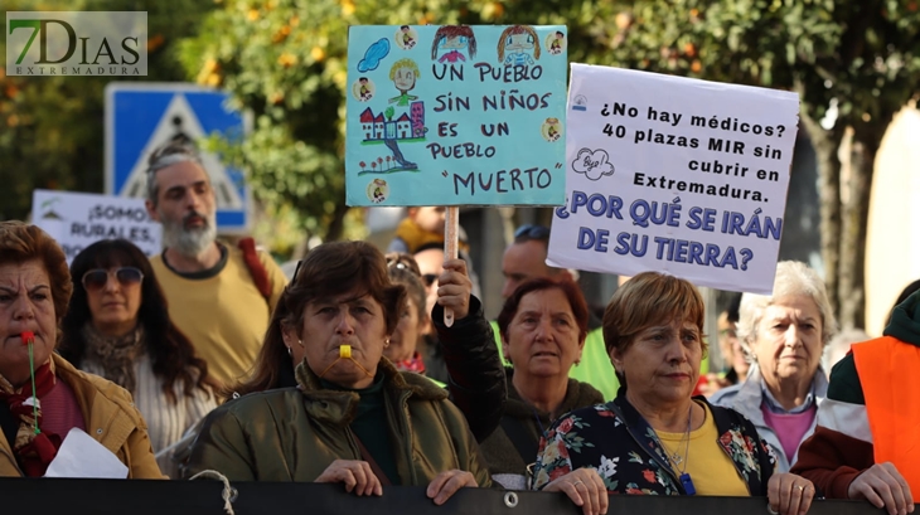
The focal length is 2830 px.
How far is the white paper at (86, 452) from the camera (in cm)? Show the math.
Edge pixels: (45, 471), (128, 473)
Real size ≈ 22.2 cm
Apparent size = √((128 − 45)² + (473 − 471)²) = 83 px
Depth = focal length × real size ÷ apparent size = 2830 × 22.2 ÷ 83 = 756.9 cm
